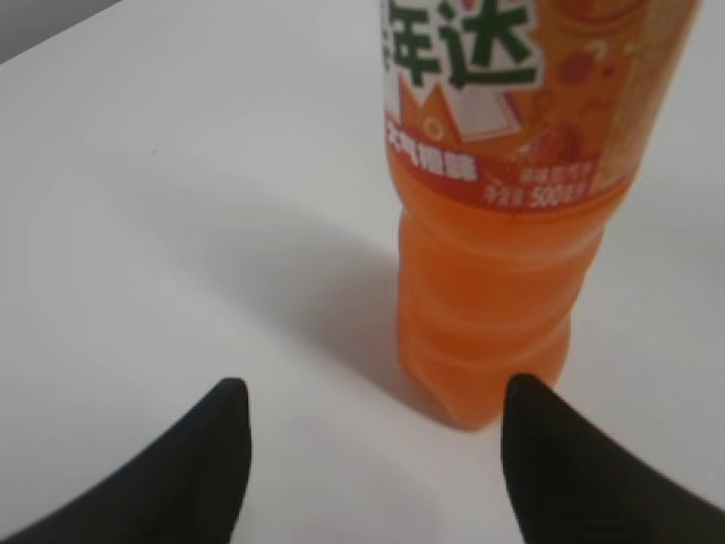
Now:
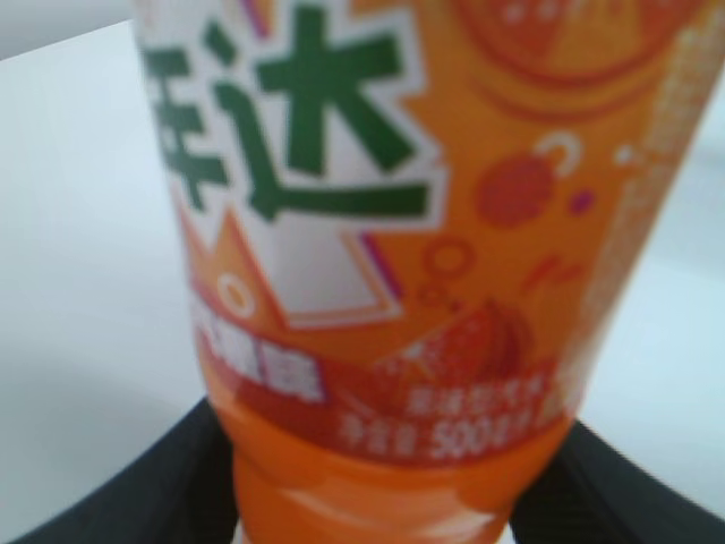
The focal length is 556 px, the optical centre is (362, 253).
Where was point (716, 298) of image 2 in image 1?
out of view
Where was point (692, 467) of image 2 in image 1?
out of view
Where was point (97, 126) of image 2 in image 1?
out of view
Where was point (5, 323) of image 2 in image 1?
[335, 137]
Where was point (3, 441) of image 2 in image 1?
[353, 203]
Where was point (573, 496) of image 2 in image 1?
on the gripper
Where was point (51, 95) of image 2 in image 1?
out of view
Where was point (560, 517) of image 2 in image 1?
on the gripper
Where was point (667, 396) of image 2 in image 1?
out of view
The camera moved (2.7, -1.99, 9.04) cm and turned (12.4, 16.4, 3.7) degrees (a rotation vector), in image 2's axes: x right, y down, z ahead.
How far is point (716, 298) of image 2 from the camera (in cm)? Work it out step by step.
In image 1: out of view, so can't triangulate
Depth ≈ 23.7 cm
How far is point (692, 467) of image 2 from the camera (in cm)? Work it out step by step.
In image 1: out of view, so can't triangulate
Depth ≈ 17.3 cm
